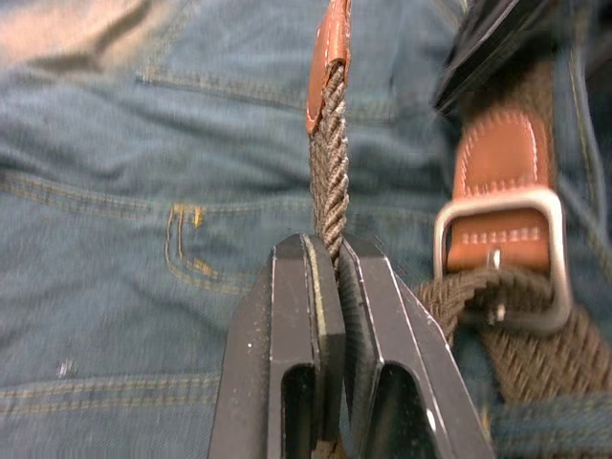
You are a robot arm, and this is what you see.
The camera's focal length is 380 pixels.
the spot at pixel (334, 114) z distance from camera (m) = 0.090
d(the spot at pixel (387, 313), the spot at pixel (133, 204)) (m) = 0.163
distance camera to the spot at pixel (67, 360) (m) = 0.161
the spot at pixel (378, 116) vs the spot at pixel (170, 394) closest = spot at pixel (170, 394)
